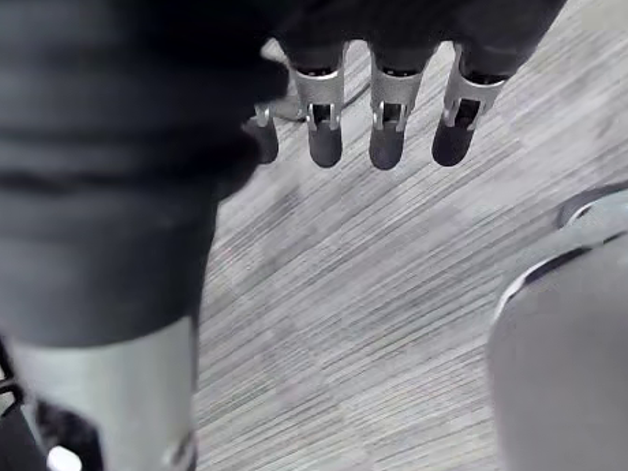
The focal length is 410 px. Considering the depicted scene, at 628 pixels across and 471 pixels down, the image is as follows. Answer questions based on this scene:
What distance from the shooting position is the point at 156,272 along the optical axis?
6.2 cm

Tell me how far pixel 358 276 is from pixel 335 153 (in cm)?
53.7

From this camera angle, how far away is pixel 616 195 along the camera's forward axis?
495mm

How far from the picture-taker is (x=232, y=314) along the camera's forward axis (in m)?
0.82

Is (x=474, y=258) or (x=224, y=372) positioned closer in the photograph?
(x=474, y=258)

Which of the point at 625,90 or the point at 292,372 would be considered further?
the point at 292,372

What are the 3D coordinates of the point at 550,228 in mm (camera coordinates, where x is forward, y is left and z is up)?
(547, -322, 10)

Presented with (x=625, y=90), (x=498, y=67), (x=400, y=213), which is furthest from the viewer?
(x=400, y=213)

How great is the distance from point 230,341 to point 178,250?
0.81 metres

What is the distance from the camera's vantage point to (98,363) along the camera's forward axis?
0.07 m

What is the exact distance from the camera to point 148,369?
0.07 metres

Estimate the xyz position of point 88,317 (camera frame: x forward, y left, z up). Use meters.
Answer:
(0.062, 0.033, -0.012)

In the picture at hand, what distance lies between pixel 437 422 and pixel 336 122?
0.63m

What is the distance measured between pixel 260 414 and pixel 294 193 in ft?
1.44

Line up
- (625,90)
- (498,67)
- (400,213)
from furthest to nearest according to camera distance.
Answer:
(400,213), (625,90), (498,67)

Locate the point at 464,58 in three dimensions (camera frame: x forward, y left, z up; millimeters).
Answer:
(103, -38, 45)

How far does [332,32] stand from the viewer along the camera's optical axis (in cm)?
7.9

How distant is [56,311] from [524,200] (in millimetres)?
600

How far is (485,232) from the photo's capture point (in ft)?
1.93

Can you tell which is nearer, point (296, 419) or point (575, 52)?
point (575, 52)

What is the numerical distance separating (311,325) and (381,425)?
0.675 ft

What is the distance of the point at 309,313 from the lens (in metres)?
0.74

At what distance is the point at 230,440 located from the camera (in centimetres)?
84.7
